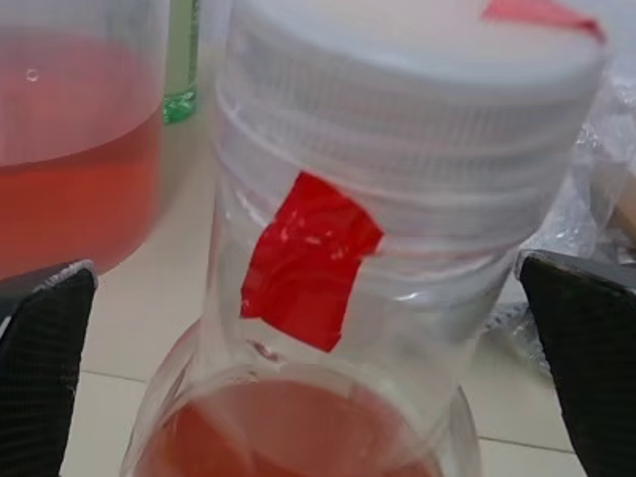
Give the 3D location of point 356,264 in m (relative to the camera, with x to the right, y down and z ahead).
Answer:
(0.004, 0.003, 0.064)

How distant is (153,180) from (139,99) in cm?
5.8

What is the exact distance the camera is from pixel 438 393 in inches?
3.51

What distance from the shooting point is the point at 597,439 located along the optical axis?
8.6 centimetres

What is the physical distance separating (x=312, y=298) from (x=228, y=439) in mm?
38

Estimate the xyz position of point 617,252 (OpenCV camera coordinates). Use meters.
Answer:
(0.147, 0.007, 0.325)

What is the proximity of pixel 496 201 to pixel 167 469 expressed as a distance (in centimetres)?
6.9

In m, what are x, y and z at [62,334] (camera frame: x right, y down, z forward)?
(-0.035, 0.013, 0.082)

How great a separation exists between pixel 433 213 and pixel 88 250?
255 millimetres

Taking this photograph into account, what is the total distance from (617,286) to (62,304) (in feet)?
0.23

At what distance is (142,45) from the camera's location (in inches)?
10.44

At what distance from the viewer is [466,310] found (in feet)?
0.28

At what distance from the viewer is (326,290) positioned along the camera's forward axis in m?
0.07

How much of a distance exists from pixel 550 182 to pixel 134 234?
0.27m

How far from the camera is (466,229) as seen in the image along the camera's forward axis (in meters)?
0.07

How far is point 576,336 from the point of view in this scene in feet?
0.29

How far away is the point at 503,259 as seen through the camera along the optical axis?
3.16 inches

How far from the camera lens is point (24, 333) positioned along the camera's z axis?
0.227 feet
